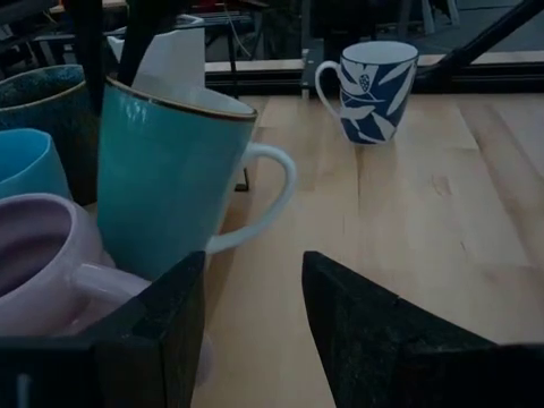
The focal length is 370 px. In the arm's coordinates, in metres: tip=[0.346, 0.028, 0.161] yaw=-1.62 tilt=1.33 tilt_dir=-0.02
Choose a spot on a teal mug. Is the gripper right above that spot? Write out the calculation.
Teal mug: pixel (173, 159)
Spot straight below the gripper: below the image
Error right in the image ≈ -0.038 m
Error up in the image ≈ 0.089 m
Image right, in the arm's axes = (cos(yaw), sin(yaw)) = (cos(-1.62), sin(-1.62)) = (-0.049, -0.999)
Image up, in the arm's axes = (-sin(yaw), cos(yaw)) = (0.999, -0.049)
Move = error right × image right + error up × image up = -0.038 × (-0.049, -0.999) + 0.089 × (0.999, -0.049) = (0.091, 0.034) m
Goal = tip + move = (0.346, 0.028) + (0.091, 0.034) = (0.437, 0.062) m
Distance to move = √(0.091² + 0.034²) = 0.097 m
Lined up (within 0.02 m)? 0.097 ≥ 0.02, so no
